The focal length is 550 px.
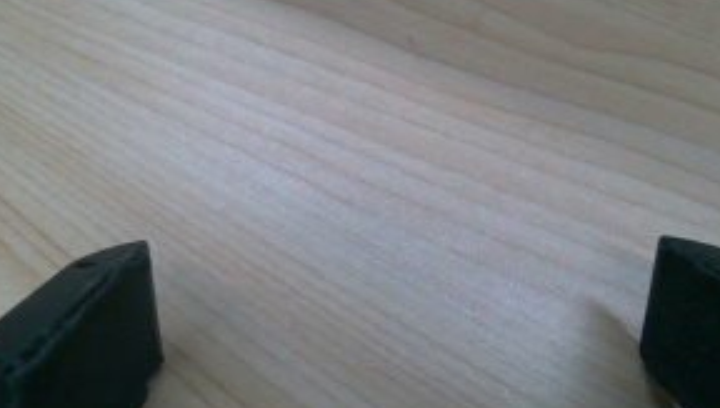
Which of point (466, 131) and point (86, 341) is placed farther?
point (466, 131)

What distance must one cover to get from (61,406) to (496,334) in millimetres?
74

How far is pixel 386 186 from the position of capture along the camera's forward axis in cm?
11.9

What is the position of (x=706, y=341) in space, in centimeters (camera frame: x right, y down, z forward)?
(4.8, 1.9, 7.5)

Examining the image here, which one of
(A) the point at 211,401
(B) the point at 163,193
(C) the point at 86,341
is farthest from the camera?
(B) the point at 163,193

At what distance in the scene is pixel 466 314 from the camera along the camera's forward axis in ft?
0.346

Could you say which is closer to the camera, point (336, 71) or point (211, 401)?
point (211, 401)

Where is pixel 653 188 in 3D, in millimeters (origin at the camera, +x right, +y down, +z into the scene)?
(64, -3, 119)

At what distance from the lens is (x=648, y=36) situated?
141mm

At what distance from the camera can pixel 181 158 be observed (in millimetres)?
122

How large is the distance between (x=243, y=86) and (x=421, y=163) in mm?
47

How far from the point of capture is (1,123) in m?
0.126

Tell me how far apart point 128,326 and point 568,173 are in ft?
0.308

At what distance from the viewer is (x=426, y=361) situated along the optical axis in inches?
3.98

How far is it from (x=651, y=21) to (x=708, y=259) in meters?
0.091

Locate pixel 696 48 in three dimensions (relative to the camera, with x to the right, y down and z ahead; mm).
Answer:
(85, -39, 139)

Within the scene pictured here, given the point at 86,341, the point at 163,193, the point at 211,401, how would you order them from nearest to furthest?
1. the point at 86,341
2. the point at 211,401
3. the point at 163,193

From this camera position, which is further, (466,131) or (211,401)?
(466,131)

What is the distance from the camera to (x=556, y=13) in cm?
14.4

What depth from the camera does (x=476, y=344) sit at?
0.103 meters

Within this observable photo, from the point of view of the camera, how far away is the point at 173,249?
4.39 inches

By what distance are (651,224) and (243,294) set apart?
0.283 feet

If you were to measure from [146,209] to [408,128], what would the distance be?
6.1 centimetres
